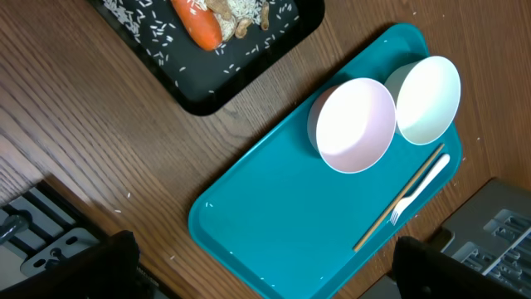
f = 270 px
Input: Does the end effector have to travel left to line up with the pale pink bowl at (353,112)? (Y/N)
Output: N
Input: Is the carrot left or right of the gripper, and by how much (inches)? Just the number. Use signs: + is left.
Output: +2.4
Input: Does the TCP fall short of the carrot after 3.8 in along its heading? (Y/N)
Output: Y
Input: Using the camera on my hand, how far up or down is the carrot from where I point (inches)? Just the number. Use signs: + is down.
Output: -2.6
